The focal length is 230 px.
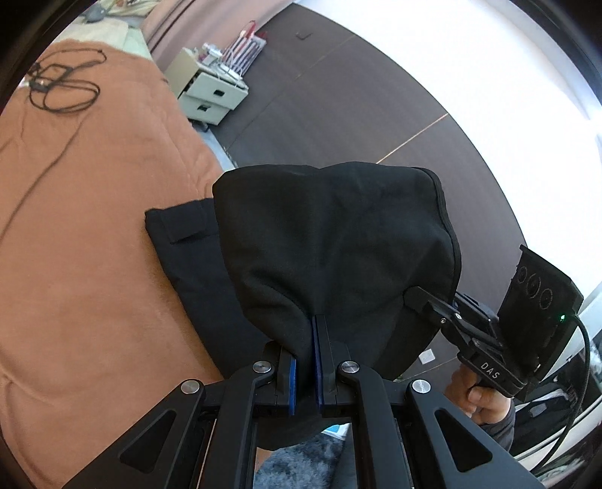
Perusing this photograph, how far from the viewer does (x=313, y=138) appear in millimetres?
1019

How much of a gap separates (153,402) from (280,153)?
1.19 meters

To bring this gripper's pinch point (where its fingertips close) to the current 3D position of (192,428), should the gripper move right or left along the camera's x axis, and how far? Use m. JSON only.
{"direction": "left", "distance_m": 0.032}

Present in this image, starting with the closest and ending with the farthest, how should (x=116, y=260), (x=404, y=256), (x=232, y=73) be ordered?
(x=404, y=256) → (x=116, y=260) → (x=232, y=73)

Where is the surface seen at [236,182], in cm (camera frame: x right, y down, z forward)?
(-3.4, -4.0, 11.0)

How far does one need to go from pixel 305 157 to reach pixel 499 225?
100.0 centimetres

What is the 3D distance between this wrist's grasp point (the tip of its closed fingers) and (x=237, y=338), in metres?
0.12

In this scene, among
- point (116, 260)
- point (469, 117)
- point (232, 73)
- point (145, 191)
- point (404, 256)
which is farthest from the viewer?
point (232, 73)

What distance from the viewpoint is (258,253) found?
0.343 feet

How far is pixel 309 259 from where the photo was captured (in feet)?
0.38

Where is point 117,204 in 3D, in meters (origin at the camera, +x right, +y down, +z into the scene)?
(-0.216, -0.066, 0.203)

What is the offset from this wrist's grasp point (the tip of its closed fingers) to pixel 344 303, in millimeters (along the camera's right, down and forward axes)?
(24, -10, 1)

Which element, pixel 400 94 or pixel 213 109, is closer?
pixel 400 94

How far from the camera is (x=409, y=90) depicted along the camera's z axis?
0.77 metres

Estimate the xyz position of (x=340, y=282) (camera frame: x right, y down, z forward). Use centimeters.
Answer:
(2.1, 1.2, 12.9)

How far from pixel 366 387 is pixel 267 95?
139.0 centimetres

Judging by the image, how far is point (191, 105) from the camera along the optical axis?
932 millimetres

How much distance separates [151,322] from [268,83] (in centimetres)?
134.9

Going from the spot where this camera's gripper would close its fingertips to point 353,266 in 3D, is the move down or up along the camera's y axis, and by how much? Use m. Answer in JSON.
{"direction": "up", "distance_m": 0.031}

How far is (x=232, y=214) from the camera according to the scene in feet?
0.35

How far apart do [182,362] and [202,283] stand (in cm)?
8.5

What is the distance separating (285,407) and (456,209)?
1.08 metres

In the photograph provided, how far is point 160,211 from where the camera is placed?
0.23 metres

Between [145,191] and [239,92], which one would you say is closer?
[145,191]

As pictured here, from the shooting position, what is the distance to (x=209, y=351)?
209mm

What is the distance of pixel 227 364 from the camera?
20.3cm

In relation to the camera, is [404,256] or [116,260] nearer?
[404,256]
